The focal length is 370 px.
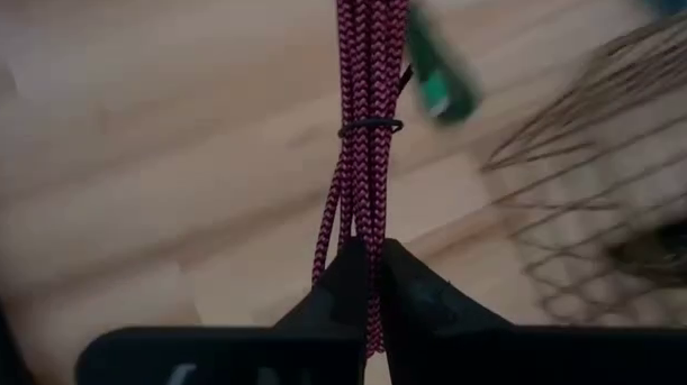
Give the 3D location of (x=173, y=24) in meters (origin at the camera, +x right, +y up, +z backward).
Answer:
(-0.115, 0.114, -0.245)

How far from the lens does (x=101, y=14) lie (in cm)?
24.0

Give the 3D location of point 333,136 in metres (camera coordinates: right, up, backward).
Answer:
(-0.007, 0.038, -0.251)

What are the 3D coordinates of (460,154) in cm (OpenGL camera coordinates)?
(8.3, 2.7, -25.9)

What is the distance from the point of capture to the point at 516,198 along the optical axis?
263mm

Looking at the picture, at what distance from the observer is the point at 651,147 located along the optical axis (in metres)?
0.277

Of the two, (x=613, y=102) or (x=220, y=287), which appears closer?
(x=220, y=287)

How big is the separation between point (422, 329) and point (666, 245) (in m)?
0.300

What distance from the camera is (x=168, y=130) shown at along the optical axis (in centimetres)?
23.9

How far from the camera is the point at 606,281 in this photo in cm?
26.3

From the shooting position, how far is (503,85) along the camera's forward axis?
26.7 centimetres

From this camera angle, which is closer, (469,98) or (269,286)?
(269,286)

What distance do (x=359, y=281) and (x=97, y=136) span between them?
9.18 inches

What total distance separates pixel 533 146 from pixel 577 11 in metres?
0.112

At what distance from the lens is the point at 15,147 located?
228 mm

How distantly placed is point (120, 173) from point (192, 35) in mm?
104

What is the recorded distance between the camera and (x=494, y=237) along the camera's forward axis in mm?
258

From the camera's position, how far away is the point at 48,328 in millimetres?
222

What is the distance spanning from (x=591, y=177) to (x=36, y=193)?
1.254 ft

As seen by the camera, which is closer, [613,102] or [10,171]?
[10,171]

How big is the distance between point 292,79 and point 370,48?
6.47 inches
